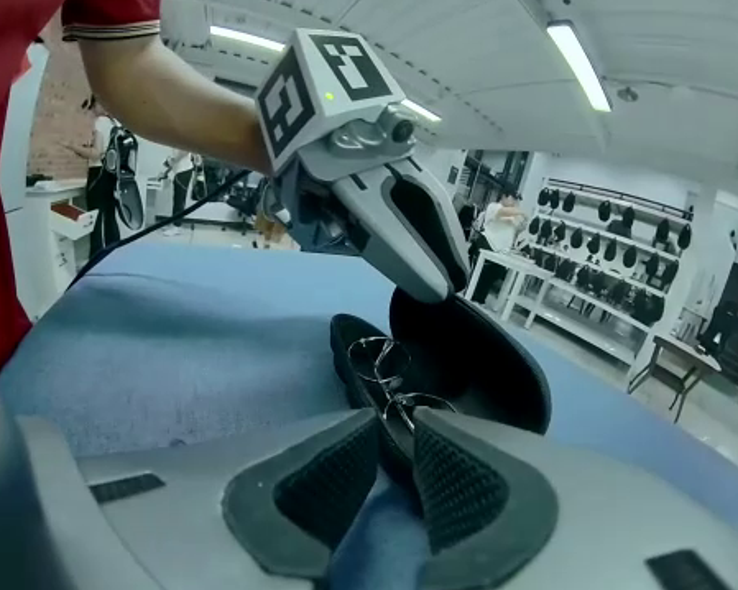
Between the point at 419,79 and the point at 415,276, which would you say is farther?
the point at 419,79

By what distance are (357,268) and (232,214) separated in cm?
466.9

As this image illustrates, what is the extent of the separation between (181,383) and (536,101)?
13.407 feet

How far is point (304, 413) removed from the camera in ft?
0.522

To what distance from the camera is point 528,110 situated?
260.5cm

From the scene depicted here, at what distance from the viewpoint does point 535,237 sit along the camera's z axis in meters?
3.021

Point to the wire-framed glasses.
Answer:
(378,364)

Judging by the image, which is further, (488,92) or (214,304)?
(488,92)

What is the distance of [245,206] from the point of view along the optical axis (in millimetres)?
4130

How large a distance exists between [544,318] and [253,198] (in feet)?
17.121

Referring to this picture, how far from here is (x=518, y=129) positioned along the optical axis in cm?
324.4

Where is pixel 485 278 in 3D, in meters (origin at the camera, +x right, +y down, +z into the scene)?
(1.424, -0.198, 2.819)

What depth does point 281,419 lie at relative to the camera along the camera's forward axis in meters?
0.149

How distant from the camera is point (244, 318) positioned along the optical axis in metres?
0.249

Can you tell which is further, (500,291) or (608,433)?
(500,291)

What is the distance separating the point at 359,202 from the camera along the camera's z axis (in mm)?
138

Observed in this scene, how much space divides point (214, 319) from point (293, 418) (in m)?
0.143

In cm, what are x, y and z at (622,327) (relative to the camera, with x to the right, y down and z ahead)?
(385.6, 54.9, 267.5)
